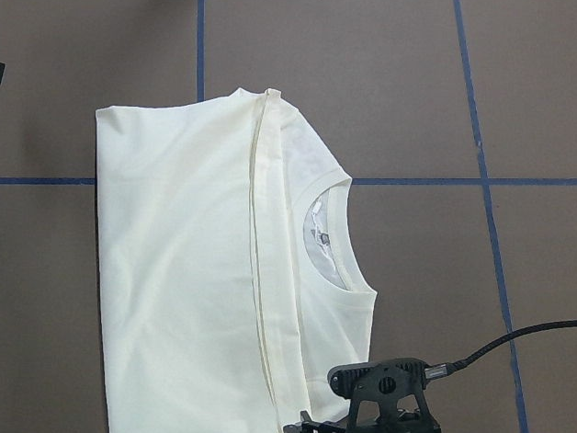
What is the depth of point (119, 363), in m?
0.79
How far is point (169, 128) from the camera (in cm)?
90.1
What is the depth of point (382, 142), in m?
0.93
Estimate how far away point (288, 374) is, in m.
0.79
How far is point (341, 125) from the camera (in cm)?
93.2
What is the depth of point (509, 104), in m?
0.94
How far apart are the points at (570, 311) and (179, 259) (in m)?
0.51
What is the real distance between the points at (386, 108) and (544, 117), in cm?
23.0
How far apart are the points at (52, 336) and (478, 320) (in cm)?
54.7
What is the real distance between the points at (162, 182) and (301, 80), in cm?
27.7
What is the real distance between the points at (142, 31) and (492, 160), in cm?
55.2
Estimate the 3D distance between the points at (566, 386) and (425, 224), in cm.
26.6
